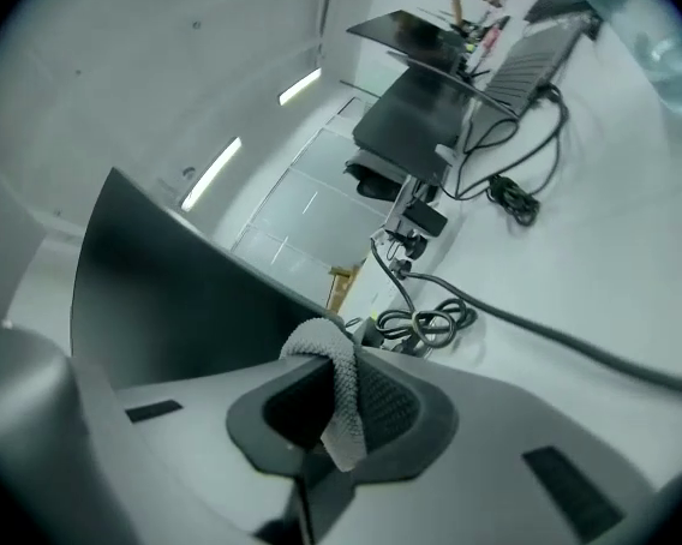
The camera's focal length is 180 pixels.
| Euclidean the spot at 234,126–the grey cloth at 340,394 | 4.02 meters |
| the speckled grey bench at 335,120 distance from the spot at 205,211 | Not found |
